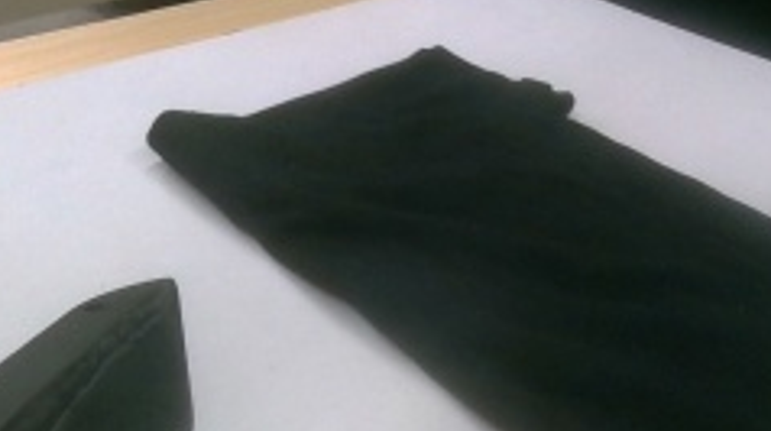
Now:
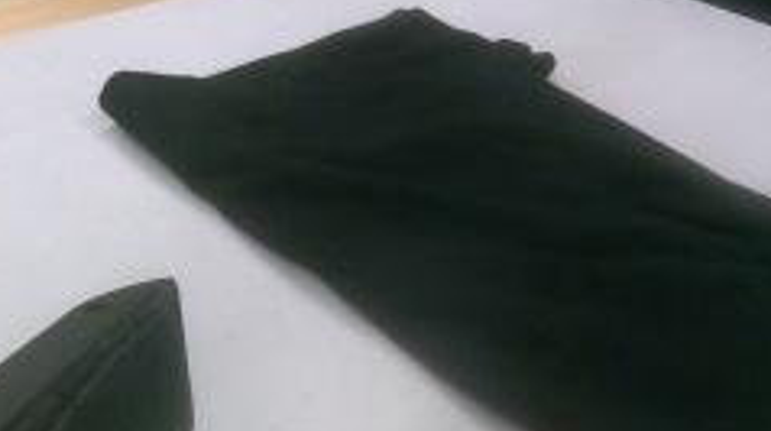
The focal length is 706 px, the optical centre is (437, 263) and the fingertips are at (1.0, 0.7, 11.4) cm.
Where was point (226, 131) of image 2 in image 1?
[266, 169]
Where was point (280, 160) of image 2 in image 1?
[317, 197]
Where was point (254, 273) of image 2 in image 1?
[296, 307]
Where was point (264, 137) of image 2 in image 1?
[301, 175]
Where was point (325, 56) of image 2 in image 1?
[357, 95]
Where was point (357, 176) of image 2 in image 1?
[390, 213]
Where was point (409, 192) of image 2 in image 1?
[438, 228]
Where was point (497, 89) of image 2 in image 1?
[519, 126]
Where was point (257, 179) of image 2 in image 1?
[297, 216]
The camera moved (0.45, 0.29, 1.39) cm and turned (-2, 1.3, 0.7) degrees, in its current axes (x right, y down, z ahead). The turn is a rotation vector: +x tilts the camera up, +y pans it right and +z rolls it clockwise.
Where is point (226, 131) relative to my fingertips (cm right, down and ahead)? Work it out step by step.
In image 1: (266, 169)
Lens distortion: small
Without the rotation = (266, 169) rotated by (2, -1.3, -0.7) degrees = (247, 145)
Parallax in x = 247 - 226 = 21 px
Pixels from centre = 247 - 437 = -190 px
Depth = (focal length * move right - pixels from centre * move ahead) / parallax = (706 * 0.45 - (-190) * 1.39) / 21 = (317.7 - (-264.1)) / 21 = 581.8 / 21 = 27.7 cm
Right of the camera = (x - centre x) * depth / focal length = (226 - 437) * 27.7 / 706 = -8.3 cm
Down from the camera = (y - centre y) * depth / focal length = (131 - 263) * 27.7 / 706 = -5.2 cm
Offset = (right, down, depth) - fingertips = (-8.3, -5.2, 27.7) - (1.0, 0.7, 11.4) = (-9.3, -5.9, 16.3) cm
Would the fingertips close on that exact spot? no
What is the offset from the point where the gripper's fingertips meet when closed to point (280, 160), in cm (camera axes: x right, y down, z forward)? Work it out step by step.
In image 1: (317, 197)
Lens distortion: small
Without the rotation = (317, 197) rotated by (2, -1.3, -0.7) degrees = (299, 173)
Parallax in x = 299 - 280 = 19 px
Pixels from centre = 299 - 437 = -138 px
Depth = (focal length * move right - pixels from centre * move ahead) / parallax = (706 * 0.45 - (-138) * 1.39) / 19 = (317.7 - (-191.82)) / 19 = 509.52 / 19 = 26.8 cm
Right of the camera = (x - centre x) * depth / focal length = (280 - 437) * 26.8 / 706 = -6.0 cm
Down from the camera = (y - centre y) * depth / focal length = (160 - 263) * 26.8 / 706 = -3.9 cm
Offset = (right, down, depth) - fingertips = (-6.0, -3.9, 26.8) - (1.0, 0.7, 11.4) = (-7.0, -4.6, 15.4) cm
Would the fingertips close on that exact spot? no
